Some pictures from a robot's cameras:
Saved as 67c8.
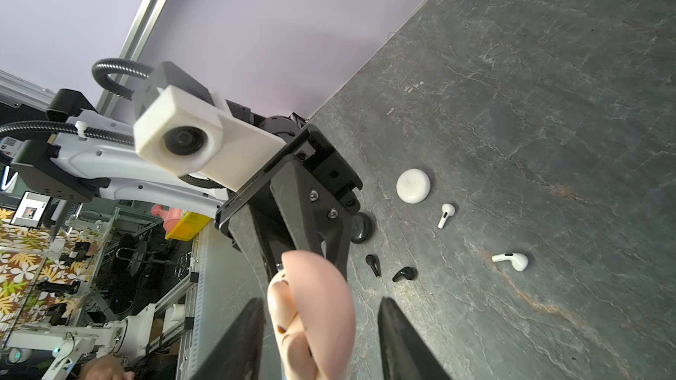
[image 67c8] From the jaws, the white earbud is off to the right as seen in the photo.
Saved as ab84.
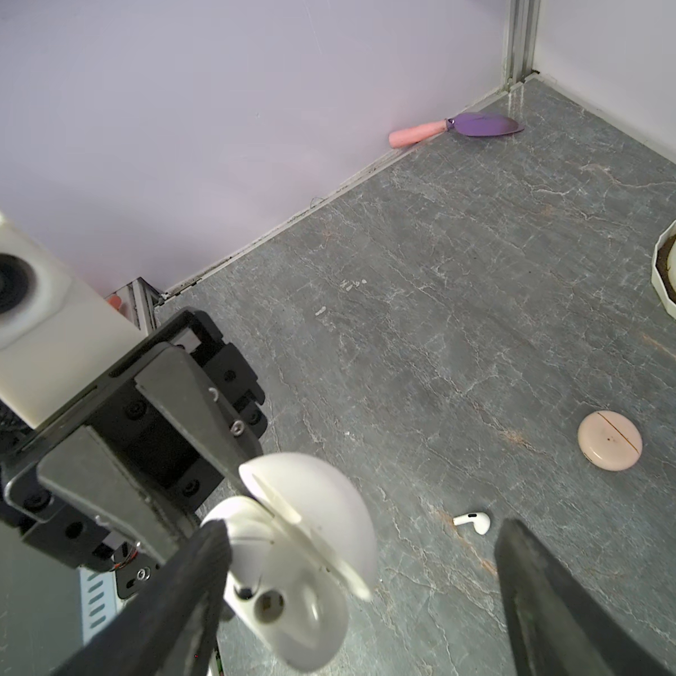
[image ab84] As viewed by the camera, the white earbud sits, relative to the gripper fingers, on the right.
